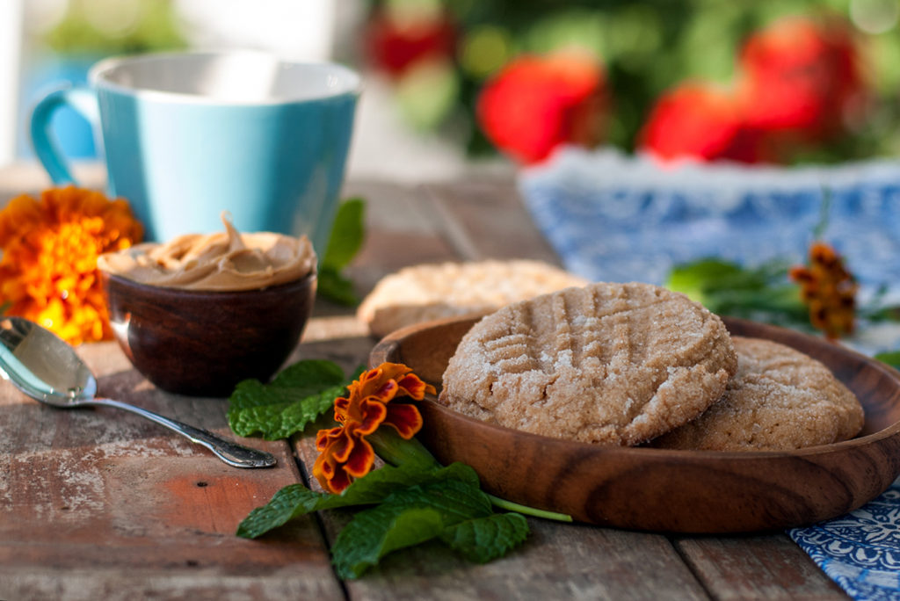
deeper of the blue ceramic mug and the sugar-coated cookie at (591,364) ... the blue ceramic mug
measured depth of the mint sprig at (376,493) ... 14.9 inches
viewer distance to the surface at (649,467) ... 14.3 inches
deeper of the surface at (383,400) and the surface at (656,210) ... the surface at (656,210)
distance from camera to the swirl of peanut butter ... 17.3 inches
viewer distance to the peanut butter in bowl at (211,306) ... 17.0 inches
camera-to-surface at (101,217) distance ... 19.5 inches
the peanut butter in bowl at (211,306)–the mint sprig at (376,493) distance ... 3.4 inches
